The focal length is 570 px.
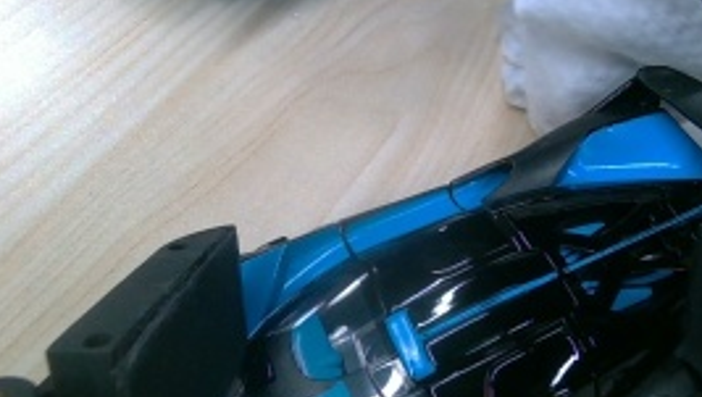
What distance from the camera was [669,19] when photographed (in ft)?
0.342

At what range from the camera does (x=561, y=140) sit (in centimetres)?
11.9

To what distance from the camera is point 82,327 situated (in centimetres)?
6.8

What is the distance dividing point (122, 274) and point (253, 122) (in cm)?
5.2

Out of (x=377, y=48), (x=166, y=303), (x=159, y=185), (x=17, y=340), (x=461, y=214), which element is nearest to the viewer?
(x=166, y=303)

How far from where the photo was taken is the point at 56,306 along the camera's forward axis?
0.438 ft

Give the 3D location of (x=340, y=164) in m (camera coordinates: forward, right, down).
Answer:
(0.152, -0.002, -0.009)

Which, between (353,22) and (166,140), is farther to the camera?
(353,22)

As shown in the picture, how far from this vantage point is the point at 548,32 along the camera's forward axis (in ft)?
0.388

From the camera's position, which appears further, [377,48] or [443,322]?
[377,48]

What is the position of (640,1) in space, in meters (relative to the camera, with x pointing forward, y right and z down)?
(0.105, 0.055, -0.038)

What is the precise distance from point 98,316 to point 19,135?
11.2 cm

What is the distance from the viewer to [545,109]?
0.139m

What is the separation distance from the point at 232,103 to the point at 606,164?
0.101 meters

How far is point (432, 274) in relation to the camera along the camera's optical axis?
0.318 feet

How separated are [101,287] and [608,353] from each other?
4.32 inches

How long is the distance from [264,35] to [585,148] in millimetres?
105

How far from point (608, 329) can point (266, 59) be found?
0.123 m

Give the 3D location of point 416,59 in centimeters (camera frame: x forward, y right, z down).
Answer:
(17.2, 2.0, -4.2)

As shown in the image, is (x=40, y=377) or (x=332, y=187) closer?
(x=40, y=377)

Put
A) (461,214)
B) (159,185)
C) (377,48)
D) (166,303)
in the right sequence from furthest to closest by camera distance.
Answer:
(377,48), (159,185), (461,214), (166,303)

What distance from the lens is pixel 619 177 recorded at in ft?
0.371

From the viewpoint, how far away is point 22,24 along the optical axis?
184mm
